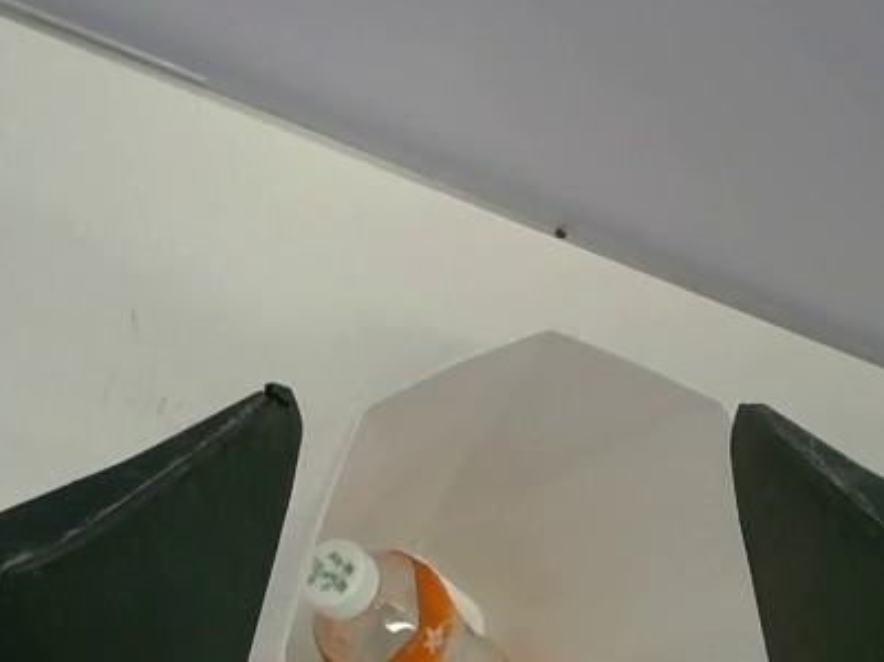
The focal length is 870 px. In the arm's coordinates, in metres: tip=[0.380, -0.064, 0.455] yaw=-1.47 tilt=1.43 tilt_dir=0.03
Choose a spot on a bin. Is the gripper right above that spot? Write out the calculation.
Bin: pixel (611, 510)
Where the gripper would land: (303, 596)
Offset right in the image ≈ 0.161 m
Offset up in the image ≈ 0.075 m
Image right, in the arm's axes = (cos(yaw), sin(yaw)) = (cos(-1.47), sin(-1.47)) = (0.101, -0.995)
Image up, in the arm's axes = (-sin(yaw), cos(yaw)) = (0.995, 0.101)
Move = offset right × image right + offset up × image up = 0.161 × (0.101, -0.995) + 0.075 × (0.995, 0.101) = (0.091, -0.153) m
Target = tip + move = (0.380, -0.064) + (0.091, -0.153) = (0.471, -0.217) m
Length of the move = √(0.091² + (-0.153)²) = 0.178 m
Lined up (within 0.02 m)? 0.178 ≥ 0.02, so no
